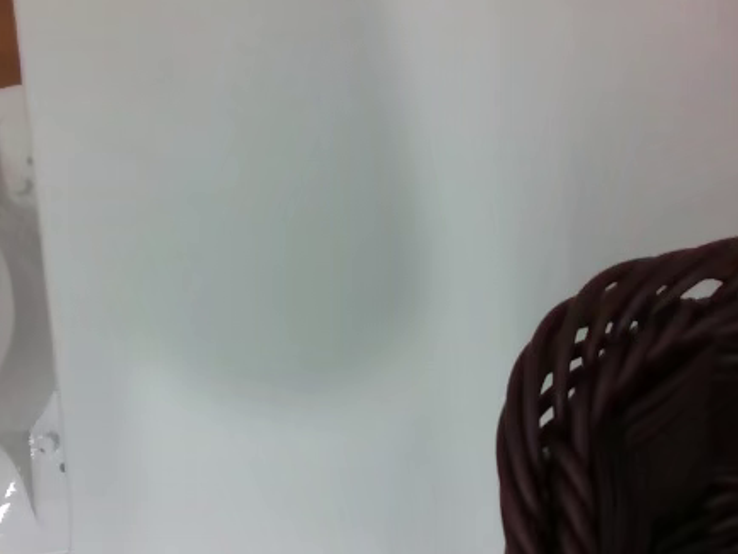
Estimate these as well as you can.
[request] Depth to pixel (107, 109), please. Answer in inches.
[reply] Approximately 12.0 inches
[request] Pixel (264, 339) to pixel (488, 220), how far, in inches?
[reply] Approximately 2.8 inches
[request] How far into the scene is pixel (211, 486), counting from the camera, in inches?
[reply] Approximately 11.1 inches
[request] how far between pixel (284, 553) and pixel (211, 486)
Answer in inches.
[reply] Approximately 1.1 inches
